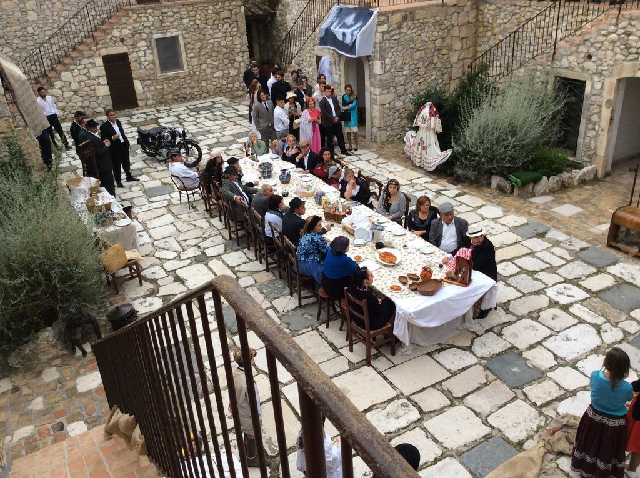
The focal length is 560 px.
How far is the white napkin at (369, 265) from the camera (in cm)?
673.8
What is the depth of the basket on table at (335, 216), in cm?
781.2
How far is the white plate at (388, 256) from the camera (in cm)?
692.6
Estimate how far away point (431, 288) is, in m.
6.168
